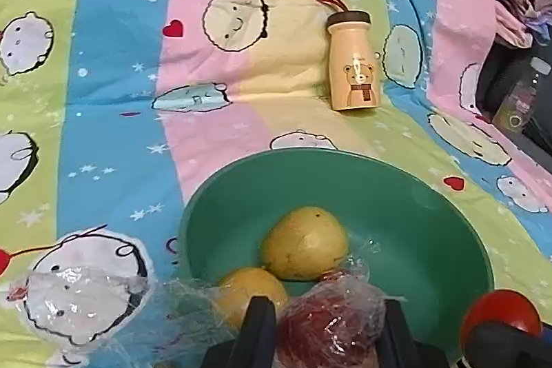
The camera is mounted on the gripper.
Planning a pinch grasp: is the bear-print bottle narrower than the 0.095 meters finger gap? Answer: Yes
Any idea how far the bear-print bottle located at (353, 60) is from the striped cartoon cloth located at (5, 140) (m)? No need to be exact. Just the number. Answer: 0.45
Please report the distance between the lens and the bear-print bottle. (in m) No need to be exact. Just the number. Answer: 0.55
